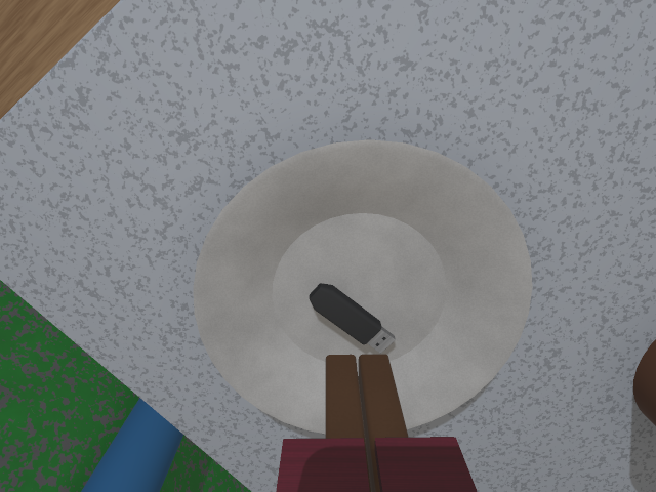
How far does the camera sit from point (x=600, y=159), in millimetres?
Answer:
175 millimetres
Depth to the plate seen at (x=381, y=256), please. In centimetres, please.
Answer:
18.8 centimetres
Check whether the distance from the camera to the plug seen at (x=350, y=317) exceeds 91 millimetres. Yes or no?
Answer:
Yes
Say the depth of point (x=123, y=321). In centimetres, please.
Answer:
20.6 centimetres
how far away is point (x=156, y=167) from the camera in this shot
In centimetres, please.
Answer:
17.4 centimetres
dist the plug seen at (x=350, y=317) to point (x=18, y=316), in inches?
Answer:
23.7 inches
